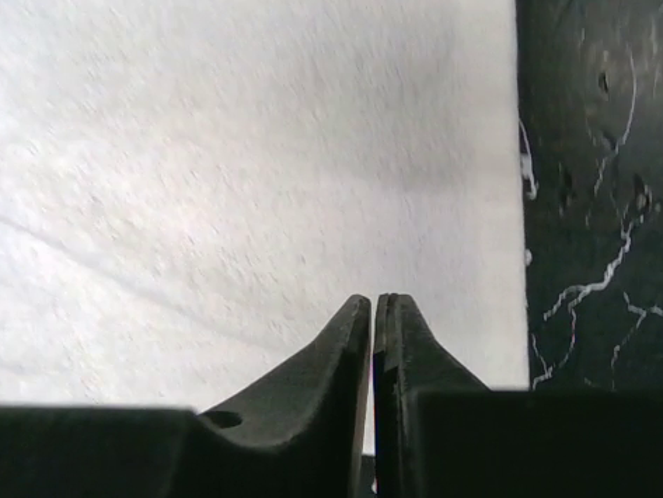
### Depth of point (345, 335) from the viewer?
11.2 cm

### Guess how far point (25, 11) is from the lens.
18.1 cm

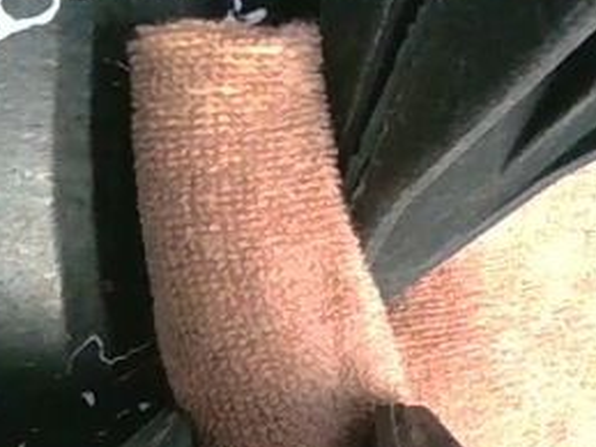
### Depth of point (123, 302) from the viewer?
14.4 cm

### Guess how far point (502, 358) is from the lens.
17.7 cm

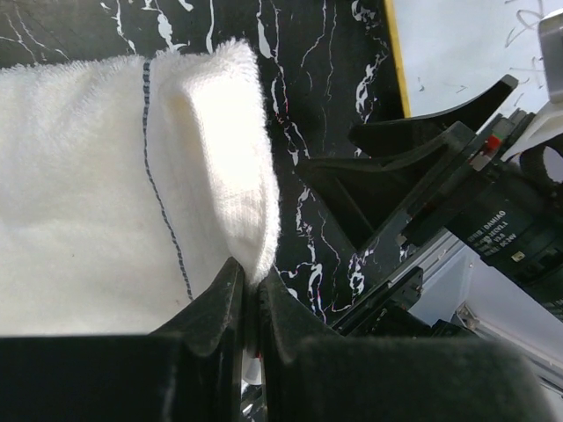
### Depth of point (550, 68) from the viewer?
18.5 cm

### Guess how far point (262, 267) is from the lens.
12.0 cm

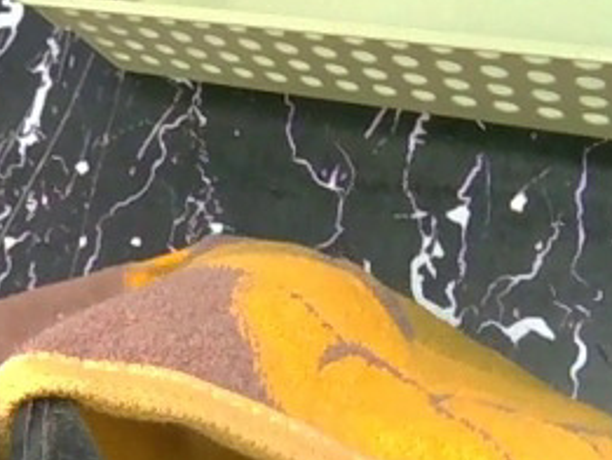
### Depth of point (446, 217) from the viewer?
40.8 cm

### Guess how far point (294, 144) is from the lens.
43.6 cm

